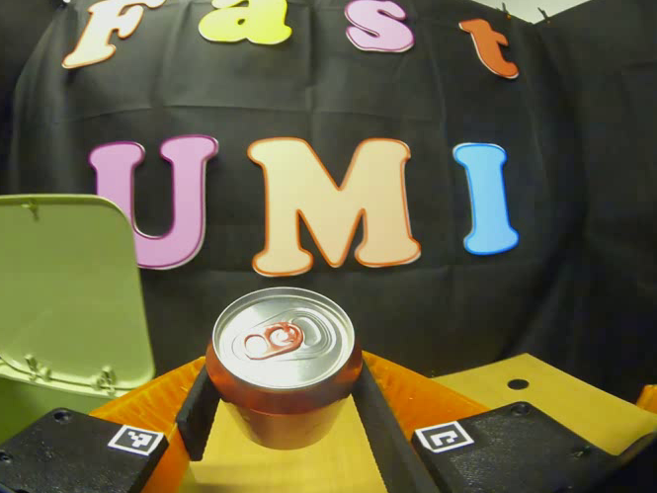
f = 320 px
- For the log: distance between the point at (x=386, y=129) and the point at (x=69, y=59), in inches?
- 32.8 inches
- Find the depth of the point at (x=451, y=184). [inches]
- 25.5 inches
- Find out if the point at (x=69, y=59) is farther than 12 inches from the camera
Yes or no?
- yes
